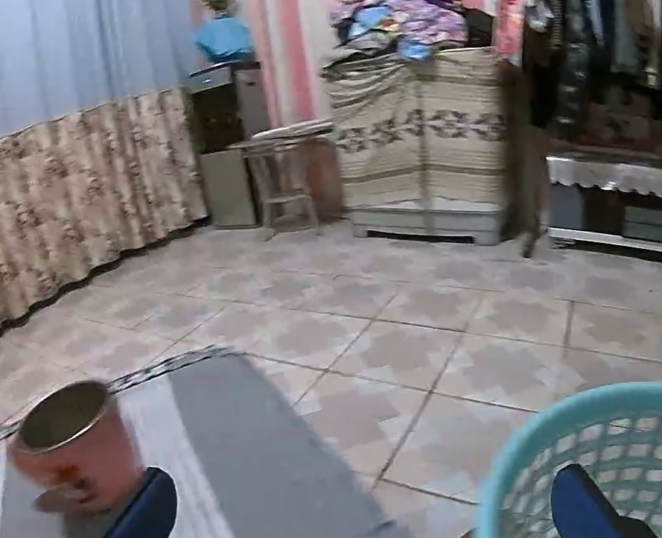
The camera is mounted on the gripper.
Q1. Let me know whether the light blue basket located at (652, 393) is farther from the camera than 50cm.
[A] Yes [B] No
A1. [B]

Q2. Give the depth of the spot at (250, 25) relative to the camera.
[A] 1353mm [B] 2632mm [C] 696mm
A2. [B]

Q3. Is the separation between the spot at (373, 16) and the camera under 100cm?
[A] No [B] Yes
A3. [A]

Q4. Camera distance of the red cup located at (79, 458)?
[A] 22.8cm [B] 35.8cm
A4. [A]

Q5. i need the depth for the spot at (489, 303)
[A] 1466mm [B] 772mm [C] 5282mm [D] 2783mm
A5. [A]

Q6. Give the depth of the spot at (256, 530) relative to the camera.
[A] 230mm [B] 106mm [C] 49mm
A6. [A]

